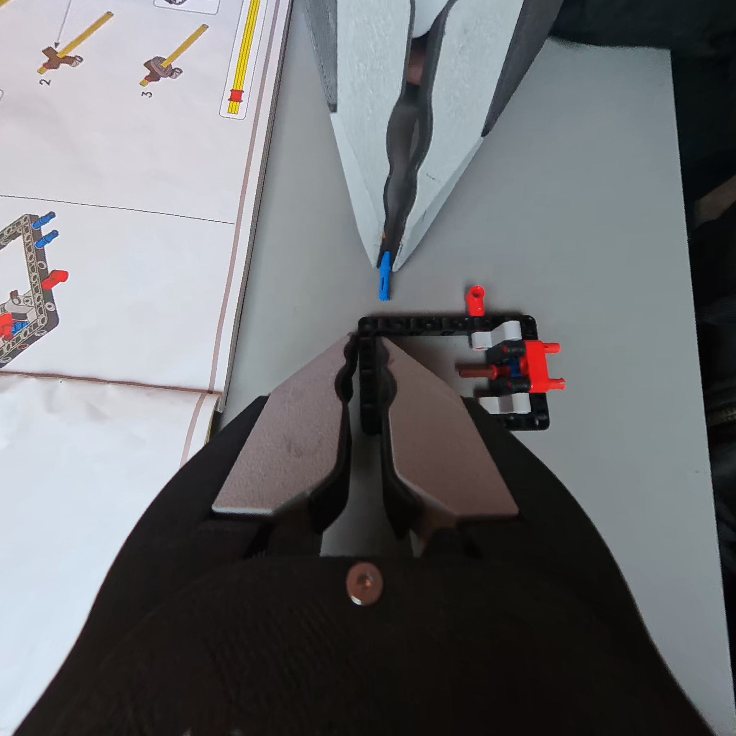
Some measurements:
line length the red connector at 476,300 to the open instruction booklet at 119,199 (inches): 7
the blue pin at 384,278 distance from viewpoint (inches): 6
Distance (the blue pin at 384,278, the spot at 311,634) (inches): 5
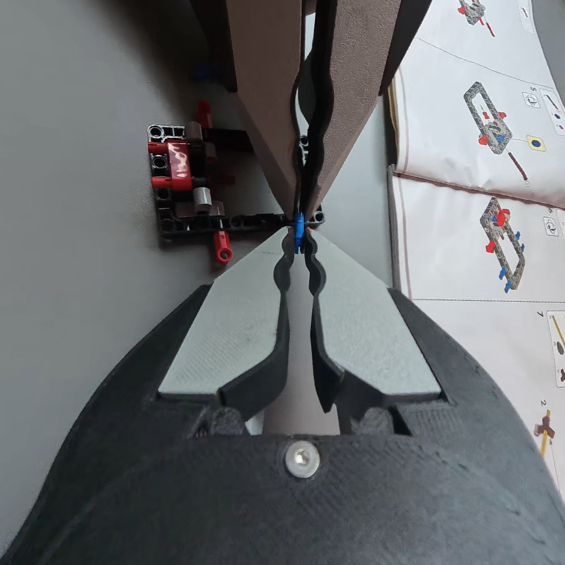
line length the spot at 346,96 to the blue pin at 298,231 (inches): 2
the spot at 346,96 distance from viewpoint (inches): 4
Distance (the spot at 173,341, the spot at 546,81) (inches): 15
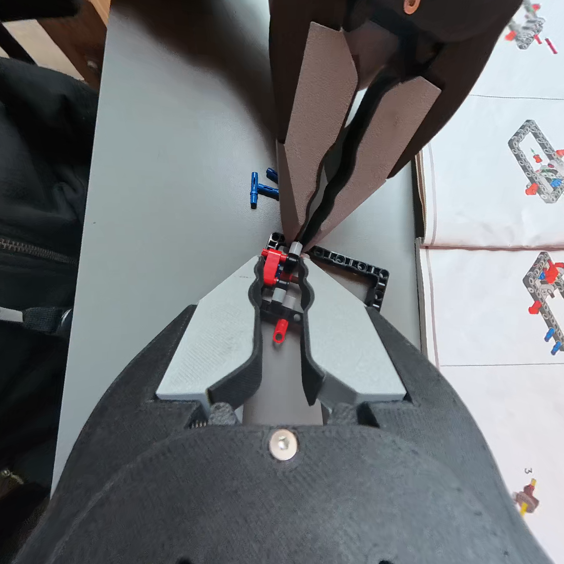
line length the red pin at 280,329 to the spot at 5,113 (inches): 9
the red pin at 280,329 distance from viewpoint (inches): 6
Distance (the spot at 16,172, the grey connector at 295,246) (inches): 8
